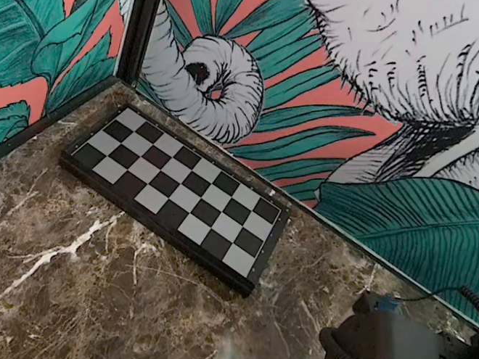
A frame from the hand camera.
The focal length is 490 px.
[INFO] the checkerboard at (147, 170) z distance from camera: 63.4 centimetres
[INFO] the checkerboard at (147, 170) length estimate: 27.4 centimetres
